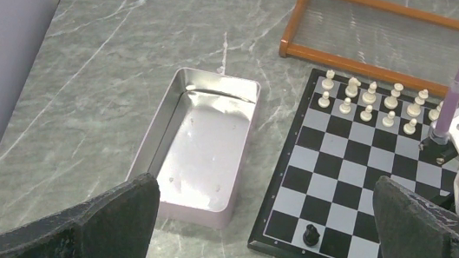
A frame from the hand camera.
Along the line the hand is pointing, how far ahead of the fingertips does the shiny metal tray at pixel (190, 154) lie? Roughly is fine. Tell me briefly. That'd be 8 inches.
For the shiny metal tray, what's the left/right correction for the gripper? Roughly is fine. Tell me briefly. Around 4 inches left.
